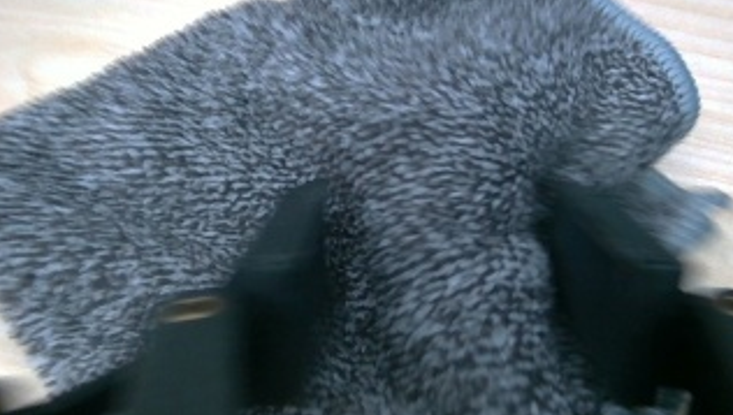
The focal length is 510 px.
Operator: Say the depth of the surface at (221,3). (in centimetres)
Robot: About 15.2 cm from the camera.
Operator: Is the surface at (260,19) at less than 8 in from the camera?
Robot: yes
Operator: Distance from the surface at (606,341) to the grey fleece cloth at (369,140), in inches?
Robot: It's about 2.0 in.
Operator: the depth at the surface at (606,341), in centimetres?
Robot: Roughly 7.3 cm from the viewpoint.
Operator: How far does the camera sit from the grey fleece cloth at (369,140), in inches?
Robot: Roughly 3.7 in.
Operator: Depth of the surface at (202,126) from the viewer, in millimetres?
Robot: Its depth is about 100 mm.
